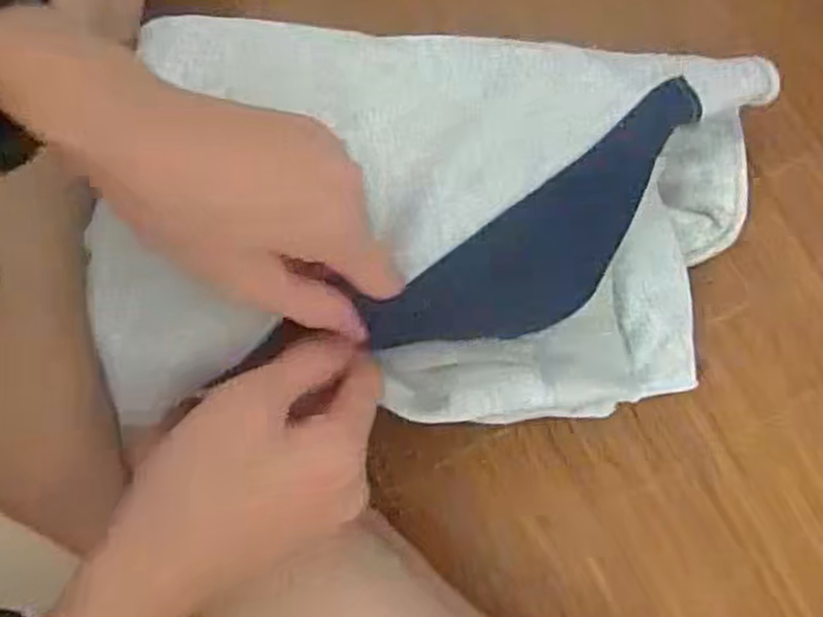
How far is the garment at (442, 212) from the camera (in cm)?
40.8
